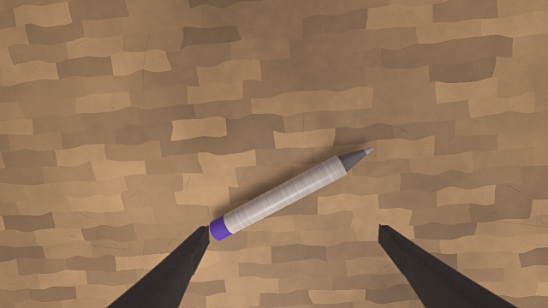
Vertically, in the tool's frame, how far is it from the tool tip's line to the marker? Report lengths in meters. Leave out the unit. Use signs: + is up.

0.014

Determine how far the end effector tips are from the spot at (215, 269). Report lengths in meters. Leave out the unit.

0.107

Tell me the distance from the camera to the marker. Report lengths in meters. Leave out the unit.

0.201

